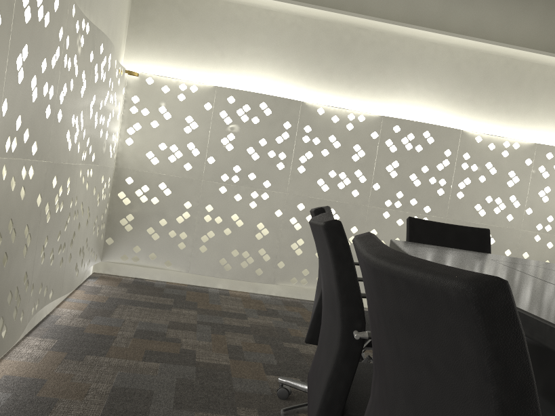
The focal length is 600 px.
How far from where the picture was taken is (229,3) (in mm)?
4241

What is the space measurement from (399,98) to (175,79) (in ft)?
5.33

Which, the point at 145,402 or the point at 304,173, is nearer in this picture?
the point at 145,402

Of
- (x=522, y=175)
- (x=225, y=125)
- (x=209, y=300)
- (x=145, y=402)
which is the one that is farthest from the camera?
(x=522, y=175)

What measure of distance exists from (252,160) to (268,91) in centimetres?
53

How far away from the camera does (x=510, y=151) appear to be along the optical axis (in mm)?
4432

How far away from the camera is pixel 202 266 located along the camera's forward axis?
4.17 meters

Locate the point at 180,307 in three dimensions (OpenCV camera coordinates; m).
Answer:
(-0.57, 0.59, 3.56)

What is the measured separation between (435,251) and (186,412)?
104 cm

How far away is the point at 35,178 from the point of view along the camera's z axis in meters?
2.20

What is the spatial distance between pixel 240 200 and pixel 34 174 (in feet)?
6.95

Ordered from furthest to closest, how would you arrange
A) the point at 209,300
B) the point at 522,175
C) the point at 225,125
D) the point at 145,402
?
the point at 522,175, the point at 225,125, the point at 209,300, the point at 145,402

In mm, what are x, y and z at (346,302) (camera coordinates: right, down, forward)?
(137, 187, 1184)

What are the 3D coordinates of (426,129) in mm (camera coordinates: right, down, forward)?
(1068, -560, 4307)

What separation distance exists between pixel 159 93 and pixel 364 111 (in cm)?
147

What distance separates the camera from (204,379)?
2376mm

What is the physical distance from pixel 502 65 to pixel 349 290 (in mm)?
3878

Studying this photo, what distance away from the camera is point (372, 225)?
14.2 ft

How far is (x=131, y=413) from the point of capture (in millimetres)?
1940

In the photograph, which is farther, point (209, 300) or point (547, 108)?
point (547, 108)

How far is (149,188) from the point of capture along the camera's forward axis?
4090 mm

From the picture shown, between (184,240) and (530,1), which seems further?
(530,1)

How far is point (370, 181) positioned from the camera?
4297mm
